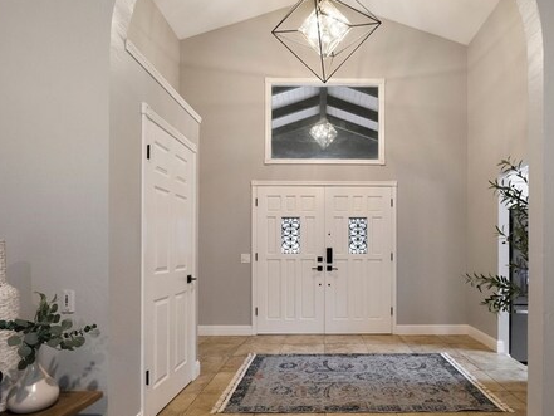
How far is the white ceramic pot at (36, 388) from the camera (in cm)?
174.5
